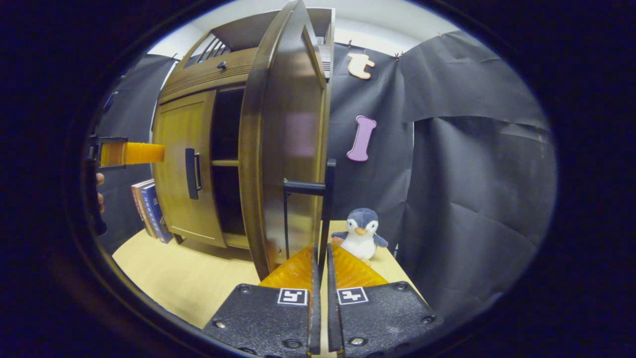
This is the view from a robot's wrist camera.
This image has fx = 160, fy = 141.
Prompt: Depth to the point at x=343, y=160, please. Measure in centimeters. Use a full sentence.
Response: Seen from the camera, the point at x=343, y=160 lies at a depth of 89.3 centimetres.

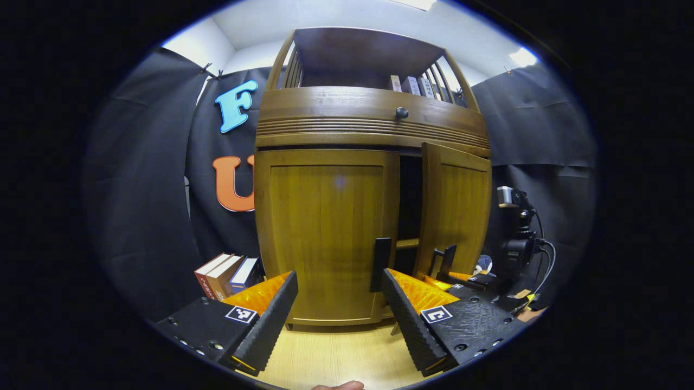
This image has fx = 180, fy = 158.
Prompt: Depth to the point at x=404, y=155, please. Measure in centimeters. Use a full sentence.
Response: Seen from the camera, the point at x=404, y=155 lies at a depth of 31.1 centimetres.

